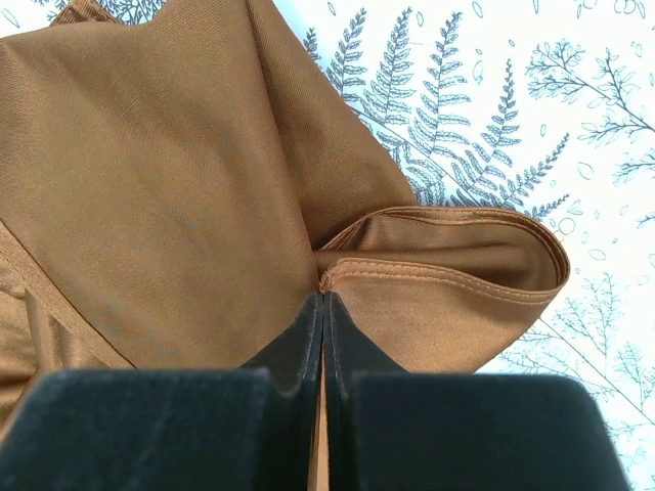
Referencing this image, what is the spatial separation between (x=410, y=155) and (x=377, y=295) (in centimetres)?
6.3

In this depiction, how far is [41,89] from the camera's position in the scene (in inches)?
5.44

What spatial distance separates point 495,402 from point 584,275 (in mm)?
206

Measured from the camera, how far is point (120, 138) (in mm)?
143

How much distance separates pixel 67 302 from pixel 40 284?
11 mm

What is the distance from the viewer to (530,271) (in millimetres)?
181

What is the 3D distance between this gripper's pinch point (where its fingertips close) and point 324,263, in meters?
0.021

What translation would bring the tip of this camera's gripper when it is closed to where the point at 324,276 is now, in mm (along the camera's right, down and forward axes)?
(0, -9, 10)

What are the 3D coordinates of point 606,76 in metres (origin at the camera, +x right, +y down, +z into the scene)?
(0.117, -0.073, 0.167)

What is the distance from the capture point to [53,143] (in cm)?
14.2

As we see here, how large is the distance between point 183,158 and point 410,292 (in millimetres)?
102

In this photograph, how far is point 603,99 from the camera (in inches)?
6.71

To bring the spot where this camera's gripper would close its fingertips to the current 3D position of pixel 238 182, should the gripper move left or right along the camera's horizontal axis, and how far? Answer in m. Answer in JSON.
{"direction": "left", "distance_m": 0.030}

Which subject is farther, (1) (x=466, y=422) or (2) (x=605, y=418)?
(2) (x=605, y=418)

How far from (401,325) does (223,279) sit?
7.6 cm

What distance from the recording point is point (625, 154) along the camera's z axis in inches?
7.08

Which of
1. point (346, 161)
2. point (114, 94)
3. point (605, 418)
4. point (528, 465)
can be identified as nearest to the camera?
point (528, 465)

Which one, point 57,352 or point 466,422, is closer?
point 466,422

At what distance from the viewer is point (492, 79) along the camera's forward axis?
0.165 m

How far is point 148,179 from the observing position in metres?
0.146

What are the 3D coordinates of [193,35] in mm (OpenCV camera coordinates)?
(-42, -67, 124)

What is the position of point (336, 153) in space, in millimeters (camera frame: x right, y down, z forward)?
(3, -37, 157)

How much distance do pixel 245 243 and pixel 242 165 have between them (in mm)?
30

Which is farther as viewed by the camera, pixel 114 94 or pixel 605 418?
pixel 605 418

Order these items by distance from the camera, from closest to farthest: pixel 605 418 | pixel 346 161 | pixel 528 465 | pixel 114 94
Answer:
pixel 528 465
pixel 114 94
pixel 346 161
pixel 605 418

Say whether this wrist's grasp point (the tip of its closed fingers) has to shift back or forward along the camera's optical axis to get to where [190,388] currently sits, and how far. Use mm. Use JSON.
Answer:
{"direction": "back", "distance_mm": 116}

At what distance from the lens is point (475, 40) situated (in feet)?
0.524
